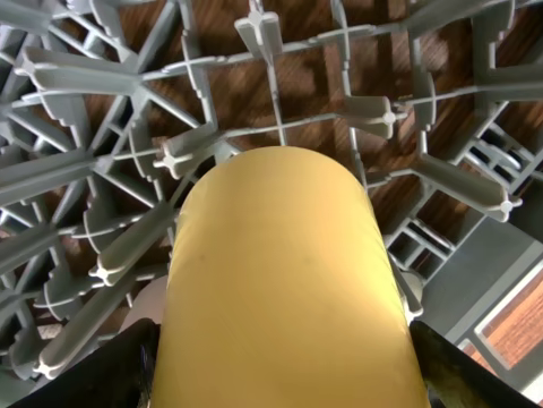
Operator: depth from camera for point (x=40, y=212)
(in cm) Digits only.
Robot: 21.5
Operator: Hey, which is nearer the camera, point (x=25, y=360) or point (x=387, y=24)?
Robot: point (x=387, y=24)
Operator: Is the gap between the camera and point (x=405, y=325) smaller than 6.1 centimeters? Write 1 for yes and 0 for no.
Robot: 0
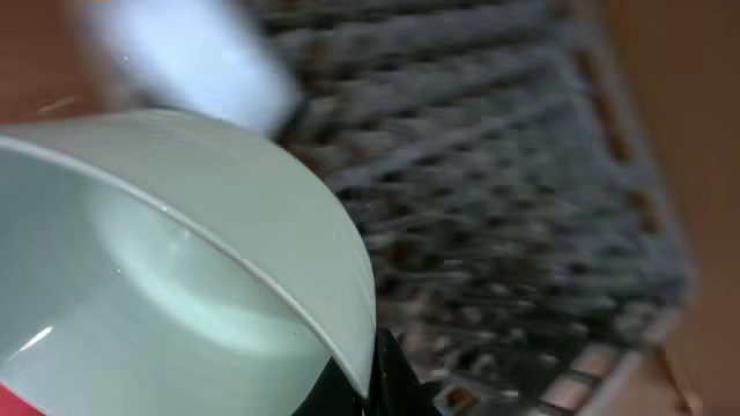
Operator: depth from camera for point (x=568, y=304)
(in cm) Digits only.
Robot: 44.1
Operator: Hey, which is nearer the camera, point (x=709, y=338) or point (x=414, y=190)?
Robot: point (x=414, y=190)
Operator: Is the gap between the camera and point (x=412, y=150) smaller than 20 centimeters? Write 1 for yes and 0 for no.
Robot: 0
